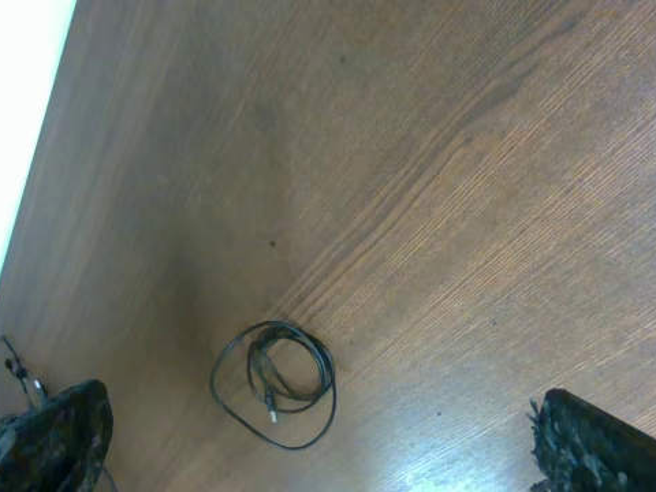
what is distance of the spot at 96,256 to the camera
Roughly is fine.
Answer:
Approximately 22 in
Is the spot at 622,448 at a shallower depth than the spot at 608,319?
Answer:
Yes
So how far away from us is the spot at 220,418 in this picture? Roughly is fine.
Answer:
Approximately 21 in
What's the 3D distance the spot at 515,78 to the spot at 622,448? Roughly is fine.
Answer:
Approximately 11 in
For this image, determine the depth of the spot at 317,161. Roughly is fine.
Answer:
Approximately 15 in
